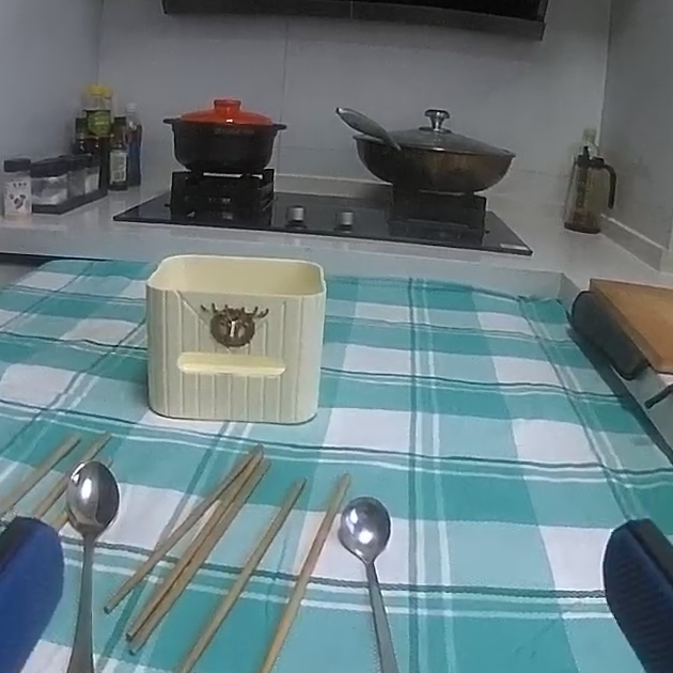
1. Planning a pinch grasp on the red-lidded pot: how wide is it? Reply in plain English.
In reality, the red-lidded pot is 20.1 cm wide.
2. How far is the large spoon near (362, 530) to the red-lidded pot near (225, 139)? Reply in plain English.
Measured in 3D, the distance from the large spoon near (362, 530) to the red-lidded pot near (225, 139) is 95.1 cm.
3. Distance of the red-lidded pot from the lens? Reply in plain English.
In this image, the depth of the red-lidded pot is roughly 121.5 cm.
